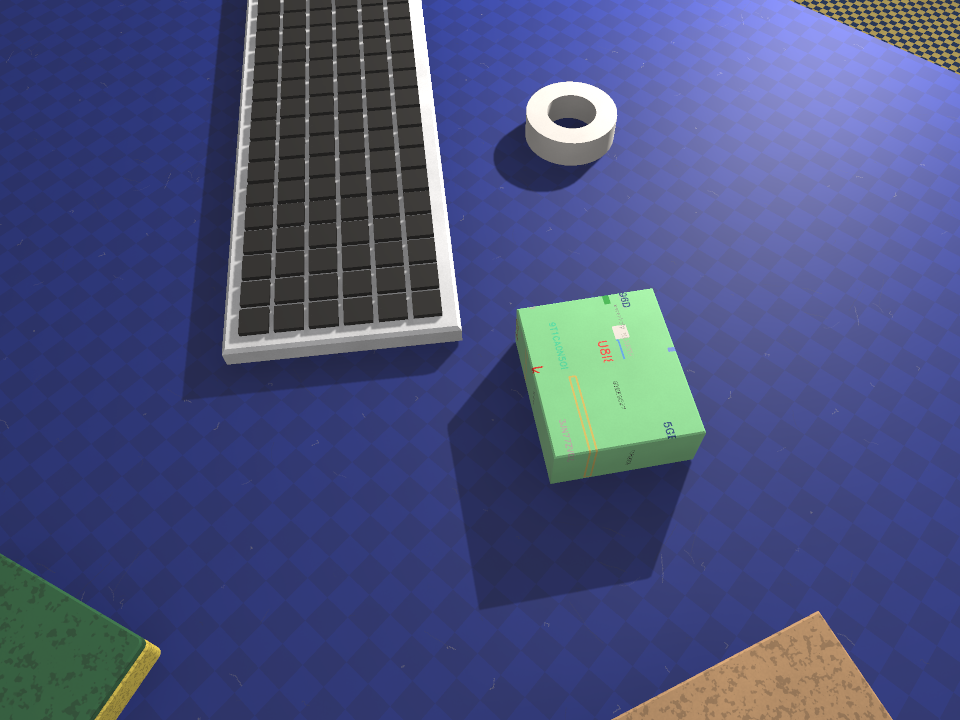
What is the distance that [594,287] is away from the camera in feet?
1.50

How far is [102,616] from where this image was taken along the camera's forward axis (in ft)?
1.11

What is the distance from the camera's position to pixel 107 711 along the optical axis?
1.075 feet

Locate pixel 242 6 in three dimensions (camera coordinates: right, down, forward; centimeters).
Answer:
(-18.4, -27.3, 60.7)

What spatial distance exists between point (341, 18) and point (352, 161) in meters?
0.15

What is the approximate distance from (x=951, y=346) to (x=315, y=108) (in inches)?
16.17

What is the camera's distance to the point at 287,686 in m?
0.34

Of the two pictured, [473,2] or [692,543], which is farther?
[473,2]

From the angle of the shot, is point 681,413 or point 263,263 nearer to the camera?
point 681,413

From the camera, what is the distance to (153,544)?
1.246 ft

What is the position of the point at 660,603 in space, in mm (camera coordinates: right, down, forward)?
(83, 112, 361)

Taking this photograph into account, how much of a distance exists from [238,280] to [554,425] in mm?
202

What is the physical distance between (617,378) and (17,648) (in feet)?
0.96

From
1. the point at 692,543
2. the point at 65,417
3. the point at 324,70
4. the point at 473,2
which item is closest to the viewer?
the point at 692,543

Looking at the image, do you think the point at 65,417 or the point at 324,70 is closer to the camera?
the point at 65,417

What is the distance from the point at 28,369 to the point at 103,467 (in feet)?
0.27

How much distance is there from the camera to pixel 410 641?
13.94 inches

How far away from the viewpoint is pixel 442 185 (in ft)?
1.59

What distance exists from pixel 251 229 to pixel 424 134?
12.8 centimetres

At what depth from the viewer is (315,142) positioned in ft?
1.65

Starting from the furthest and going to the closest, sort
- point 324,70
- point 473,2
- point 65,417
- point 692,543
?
1. point 473,2
2. point 324,70
3. point 65,417
4. point 692,543

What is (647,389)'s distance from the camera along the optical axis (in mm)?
386

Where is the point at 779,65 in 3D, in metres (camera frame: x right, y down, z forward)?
(0.214, -0.211, 0.561)
